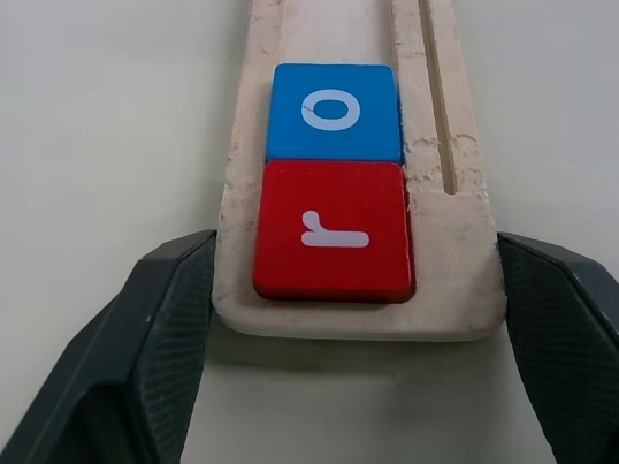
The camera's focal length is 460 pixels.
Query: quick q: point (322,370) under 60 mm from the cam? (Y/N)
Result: N
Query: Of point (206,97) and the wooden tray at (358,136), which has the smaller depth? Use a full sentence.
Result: Point (206,97) and the wooden tray at (358,136) differ in depth, and the closer of them is the wooden tray at (358,136).
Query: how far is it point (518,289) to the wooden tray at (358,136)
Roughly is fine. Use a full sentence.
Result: distance from point (518,289) to the wooden tray at (358,136) is roughly 46 mm
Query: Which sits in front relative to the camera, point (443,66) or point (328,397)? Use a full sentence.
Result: Depth-wise, of point (443,66) and point (328,397), the nearer is point (328,397).
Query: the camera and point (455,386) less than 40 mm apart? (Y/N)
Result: N
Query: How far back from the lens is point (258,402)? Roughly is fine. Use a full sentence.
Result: From where the picture was taken, point (258,402) is about 96 mm away.
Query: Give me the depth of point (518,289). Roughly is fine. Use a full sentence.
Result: Relative to the camera, point (518,289) sits at a depth of 85 mm.
